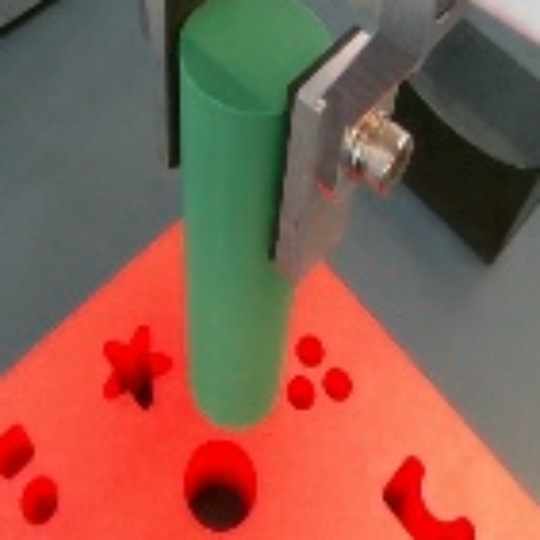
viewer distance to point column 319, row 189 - 12.2 centimeters
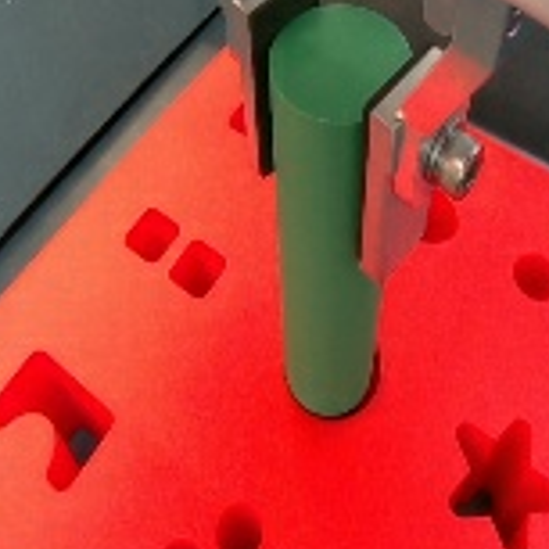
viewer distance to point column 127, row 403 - 20.0 centimeters
